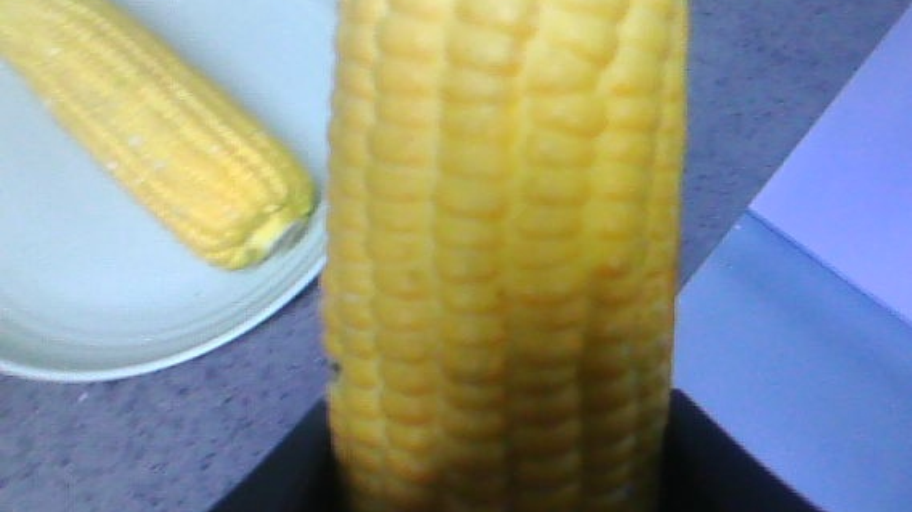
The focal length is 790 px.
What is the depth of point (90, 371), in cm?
27.5
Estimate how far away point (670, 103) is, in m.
0.090
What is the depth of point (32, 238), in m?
0.307
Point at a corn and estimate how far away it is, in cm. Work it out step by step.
Position in the image: (154, 122)
Endpoints: (92, 153), (177, 57)
Size in the image = √((177 − 92)² + (153 − 57)²) = 128 px
Physical size ≈ 4.8 cm
Depth = focal length × physical size ÷ size in the image = 790 × 4.8 ÷ 128 = 29.6 cm
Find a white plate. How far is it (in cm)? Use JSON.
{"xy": [105, 299], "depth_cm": 29.9}
